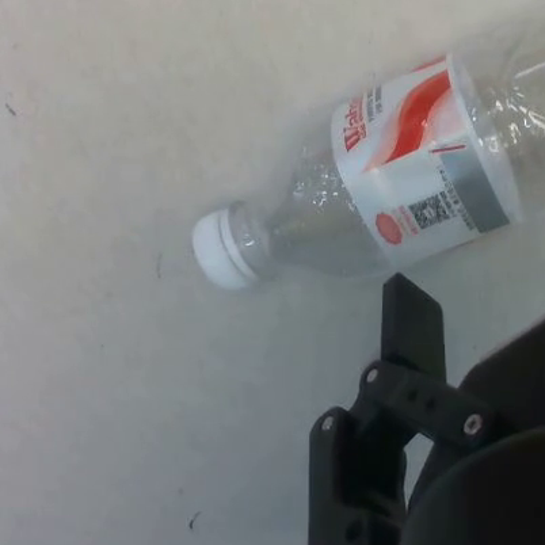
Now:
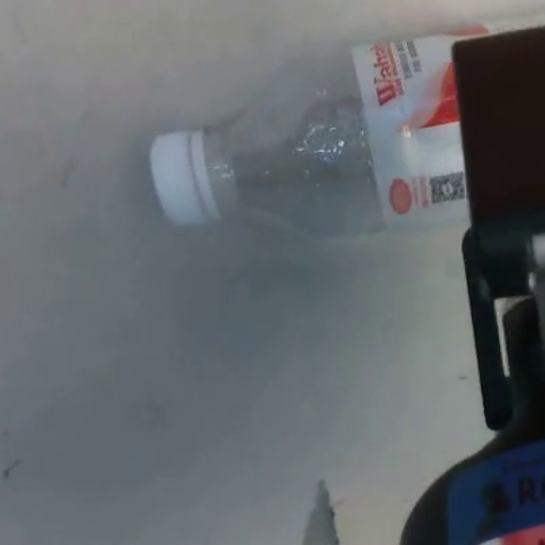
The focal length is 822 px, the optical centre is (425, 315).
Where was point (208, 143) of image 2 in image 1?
[233, 218]
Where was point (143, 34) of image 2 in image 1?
[178, 138]
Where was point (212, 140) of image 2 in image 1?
[238, 213]
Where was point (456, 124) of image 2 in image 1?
[417, 151]
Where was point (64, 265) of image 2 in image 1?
[179, 340]
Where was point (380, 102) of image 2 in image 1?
[347, 148]
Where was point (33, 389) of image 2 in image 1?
[188, 449]
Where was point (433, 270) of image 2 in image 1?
[499, 289]
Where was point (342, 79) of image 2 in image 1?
[325, 136]
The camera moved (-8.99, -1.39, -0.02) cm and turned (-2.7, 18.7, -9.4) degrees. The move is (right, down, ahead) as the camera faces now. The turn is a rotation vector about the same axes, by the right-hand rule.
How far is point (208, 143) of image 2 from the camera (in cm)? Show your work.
Same point in image 1: (233, 218)
Lens distortion: small
Corrected for the turn = (233, 218) rotated by (2.7, -18.7, 9.4) degrees = (-61, 102)
Disparity in x = -61 - 208 = -269 px
Pixels from centre = -61 - 425 = -486 px
Depth = (focal length · move right - pixels from centre · move ahead) / disparity = (822 · (-8.99) - (-486) · (-0.02)) / (-269) = (-7389.78 - 9.72) / (-269) = -7399.5 / (-269) = 27.5 cm
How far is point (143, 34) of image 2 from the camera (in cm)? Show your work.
Same point in image 1: (178, 138)
Lens distortion: small
Corrected for the turn = (178, 138) rotated by (2.7, -18.7, 9.4) degrees = (-119, -7)
Disparity in x = -119 - 143 = -262 px
Pixels from centre = -119 - 425 = -544 px
Depth = (focal length · move right - pixels from centre · move ahead) / disparity = (822 · (-8.99) - (-544) · (-0.02)) / (-262) = (-7389.78 - 10.88) / (-262) = -7400.66 / (-262) = 28.2 cm
